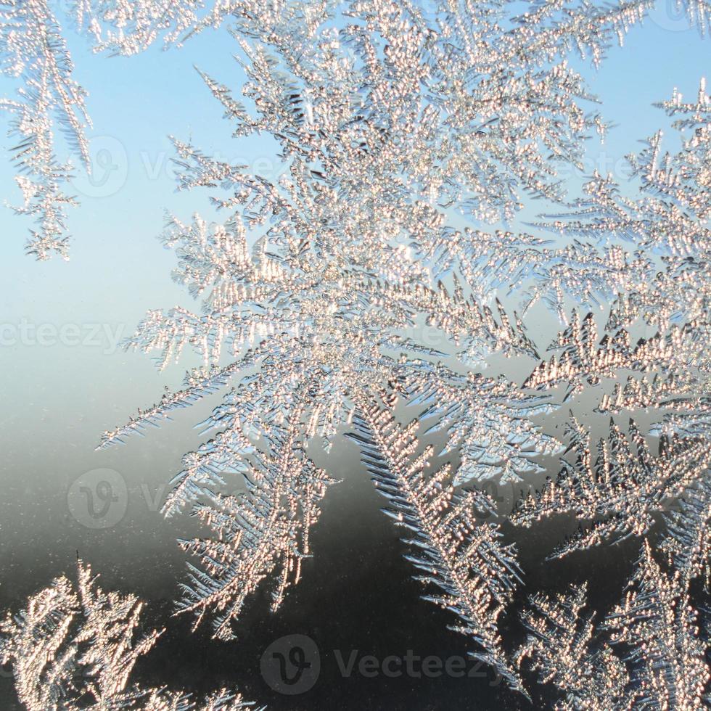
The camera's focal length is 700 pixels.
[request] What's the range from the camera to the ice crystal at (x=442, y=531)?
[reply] Approximately 7.3 centimeters.
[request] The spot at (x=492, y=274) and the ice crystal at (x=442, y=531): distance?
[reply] Approximately 2.7 centimeters.
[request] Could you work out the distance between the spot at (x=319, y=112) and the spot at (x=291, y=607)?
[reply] Approximately 5.1 centimeters.
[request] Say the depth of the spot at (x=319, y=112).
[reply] Approximately 7.0 centimeters.
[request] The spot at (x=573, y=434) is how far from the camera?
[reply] Approximately 7.6 centimeters.
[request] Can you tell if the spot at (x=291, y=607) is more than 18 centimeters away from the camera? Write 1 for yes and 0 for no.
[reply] 0
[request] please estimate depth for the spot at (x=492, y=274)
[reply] Approximately 7.4 centimeters.
